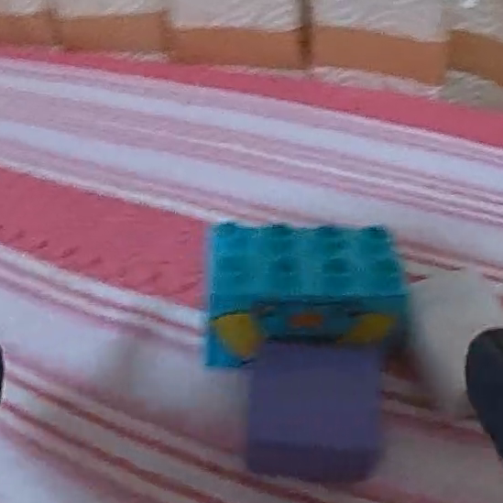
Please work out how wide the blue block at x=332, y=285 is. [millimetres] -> 37 mm
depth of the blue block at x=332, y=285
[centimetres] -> Looks like 16.5 cm.
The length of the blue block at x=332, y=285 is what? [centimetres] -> Maybe 6.1 cm.
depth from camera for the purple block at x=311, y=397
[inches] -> I'd estimate 6.0 in.
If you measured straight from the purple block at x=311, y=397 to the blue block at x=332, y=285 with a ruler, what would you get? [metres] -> Roughly 0.034 m.
